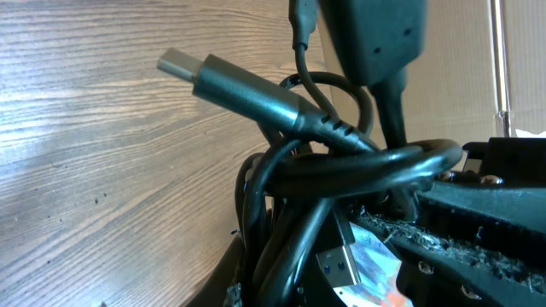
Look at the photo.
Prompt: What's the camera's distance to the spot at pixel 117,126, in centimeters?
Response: 38.6 cm.

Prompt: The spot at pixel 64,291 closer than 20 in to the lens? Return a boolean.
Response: True

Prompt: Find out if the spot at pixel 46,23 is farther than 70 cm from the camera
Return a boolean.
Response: False

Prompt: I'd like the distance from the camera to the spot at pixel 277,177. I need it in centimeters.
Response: 8.7 cm.

